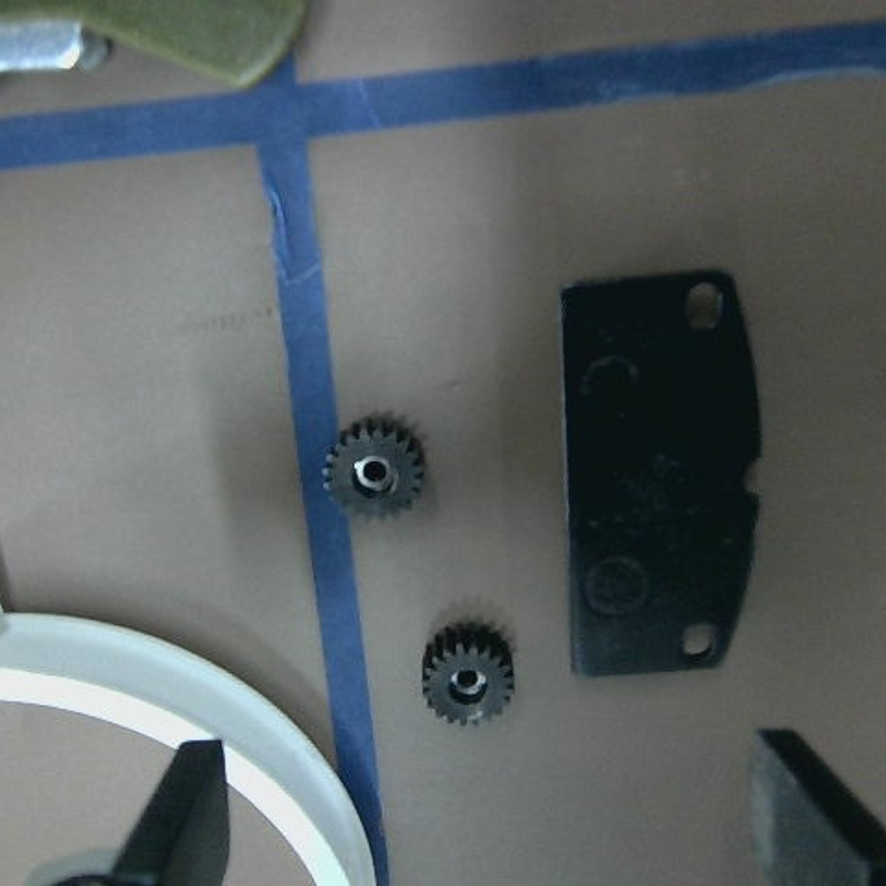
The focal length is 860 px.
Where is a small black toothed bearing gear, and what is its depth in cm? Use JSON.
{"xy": [375, 469], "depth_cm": 18.7}
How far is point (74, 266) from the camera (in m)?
0.183
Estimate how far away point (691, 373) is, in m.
0.176
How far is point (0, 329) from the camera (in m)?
0.188
